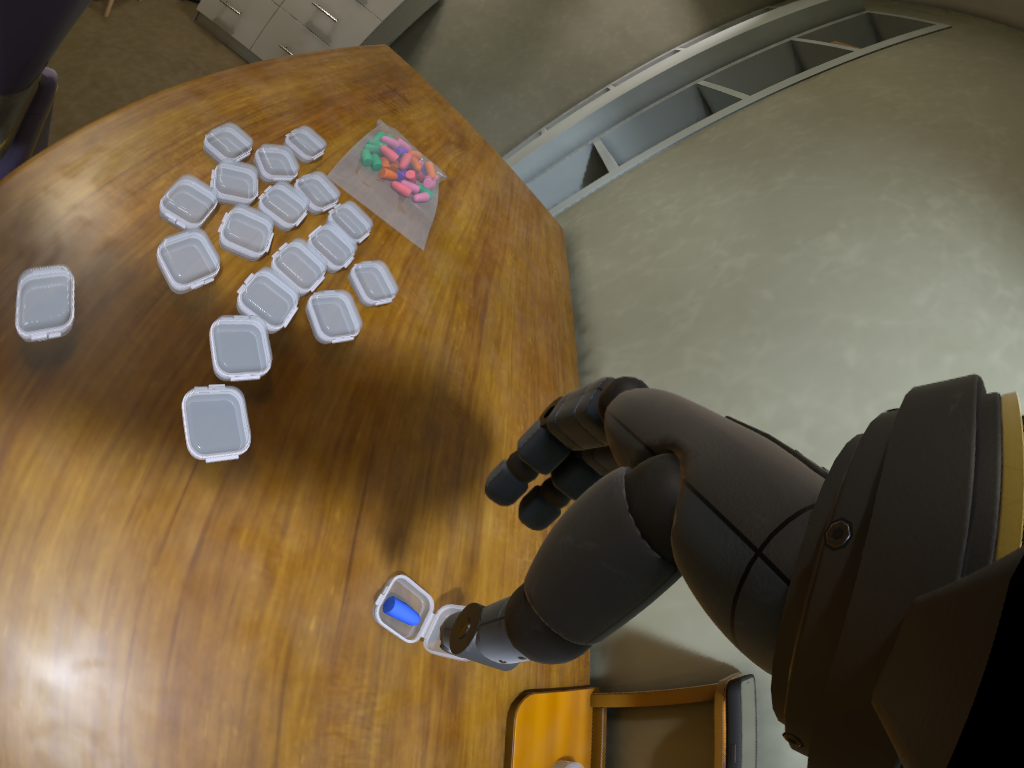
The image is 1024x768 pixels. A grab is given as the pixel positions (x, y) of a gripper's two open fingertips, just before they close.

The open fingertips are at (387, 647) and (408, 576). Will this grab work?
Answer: Yes

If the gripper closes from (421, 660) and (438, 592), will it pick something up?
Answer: No

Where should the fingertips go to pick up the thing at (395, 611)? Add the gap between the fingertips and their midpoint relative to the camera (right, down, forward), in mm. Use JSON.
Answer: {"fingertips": [[391, 637], [406, 587]], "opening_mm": 34, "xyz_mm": [-67, 134, 198]}

